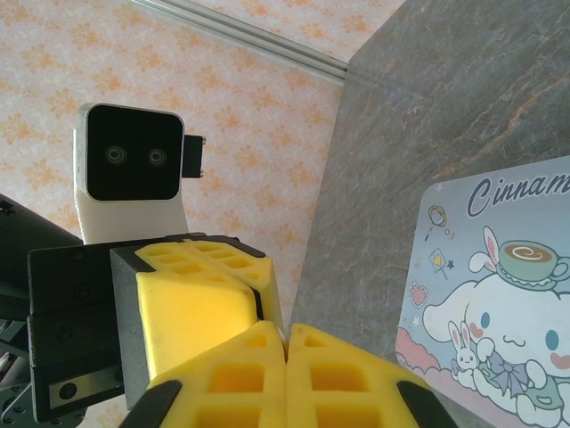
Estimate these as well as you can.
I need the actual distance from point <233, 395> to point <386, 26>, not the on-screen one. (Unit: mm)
670 mm.
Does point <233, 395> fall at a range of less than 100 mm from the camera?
Yes.
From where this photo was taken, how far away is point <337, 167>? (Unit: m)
0.655 m.
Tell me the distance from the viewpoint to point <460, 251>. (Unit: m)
0.207 m.
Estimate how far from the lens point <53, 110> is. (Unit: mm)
657 mm.
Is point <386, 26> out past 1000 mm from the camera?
No.
